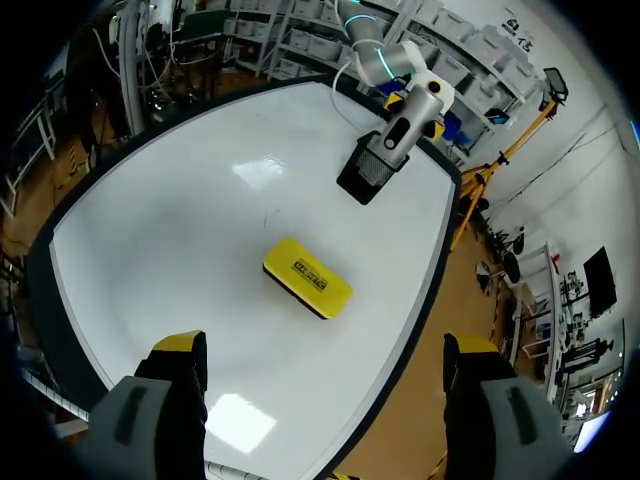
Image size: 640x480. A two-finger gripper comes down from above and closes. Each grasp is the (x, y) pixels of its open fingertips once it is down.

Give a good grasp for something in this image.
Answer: [[301, 320], [319, 256]]

